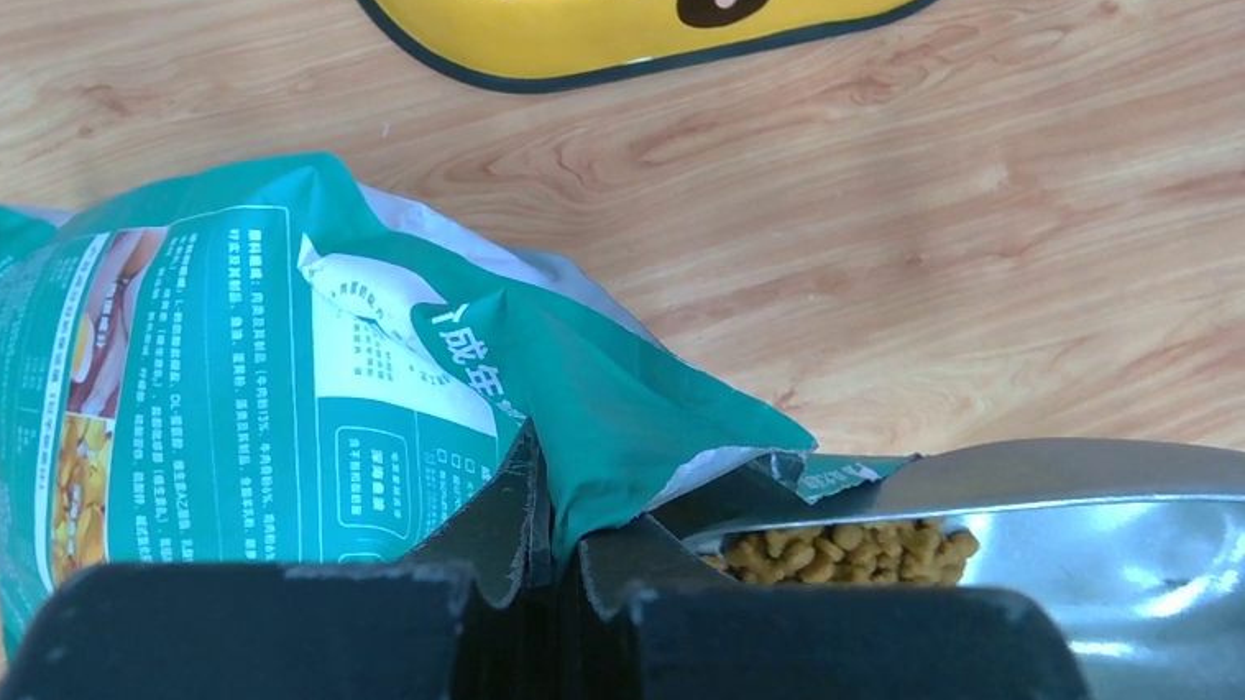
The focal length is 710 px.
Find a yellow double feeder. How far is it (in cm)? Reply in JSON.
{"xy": [526, 20], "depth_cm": 34.5}
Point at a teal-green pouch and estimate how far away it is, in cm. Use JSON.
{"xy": [270, 354], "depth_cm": 18.6}
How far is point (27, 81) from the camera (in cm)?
36.6
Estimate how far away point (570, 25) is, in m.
0.35
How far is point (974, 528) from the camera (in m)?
0.16
